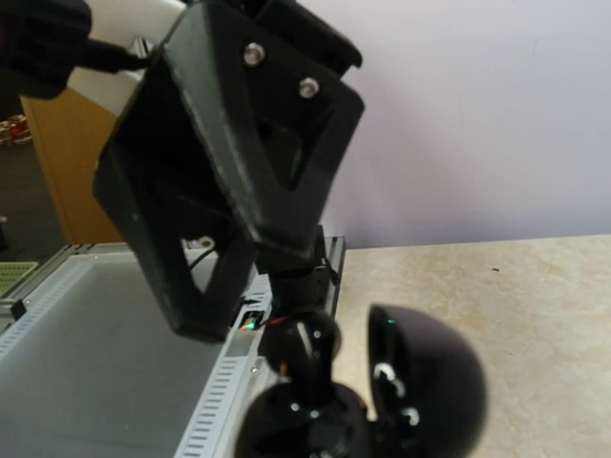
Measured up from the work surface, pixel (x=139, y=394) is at 0.0 cm.
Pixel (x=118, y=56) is 36.4 cm above the work surface.
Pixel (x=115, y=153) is 33.3 cm above the work surface.
